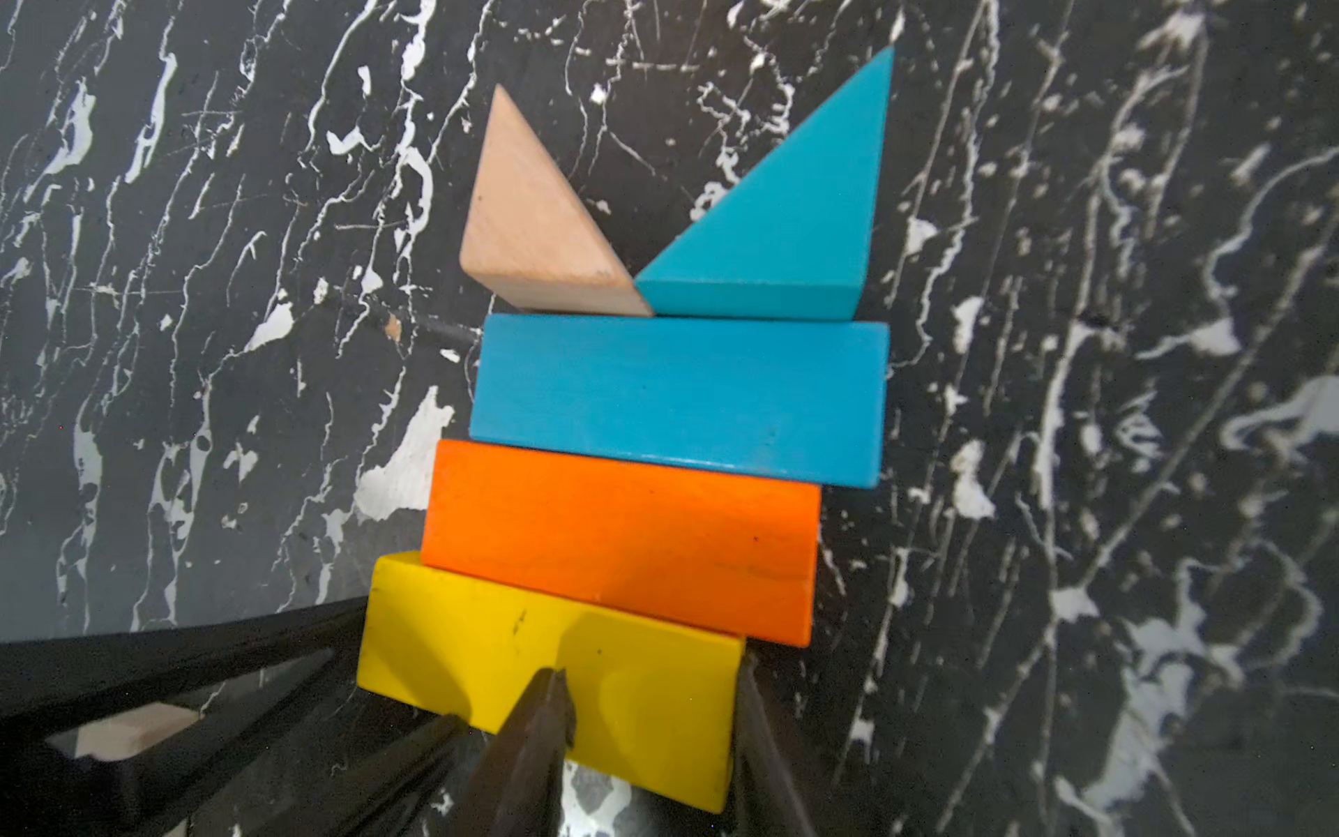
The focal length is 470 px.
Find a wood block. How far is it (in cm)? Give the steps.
Pixel: (537, 254)
Edges: (467, 272), (578, 198)
Apparent span = √((578 − 467)² + (272 − 198)²) = 133 px
Real span ≈ 2.3 cm
Distance = focal length × real span ÷ apparent span = 470 × 2.3 ÷ 133 = 8.1 cm
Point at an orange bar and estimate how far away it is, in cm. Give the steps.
Pixel: (662, 542)
Edges: (428, 511), (815, 566)
Apparent span = √((815 − 428)² + (566 − 511)²) = 391 px
Real span ≈ 7.3 cm
Distance = focal length × real span ÷ apparent span = 470 × 7.3 ÷ 391 = 8.8 cm
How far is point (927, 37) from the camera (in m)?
0.108
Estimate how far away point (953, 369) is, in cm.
9.8
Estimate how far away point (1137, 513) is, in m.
0.086
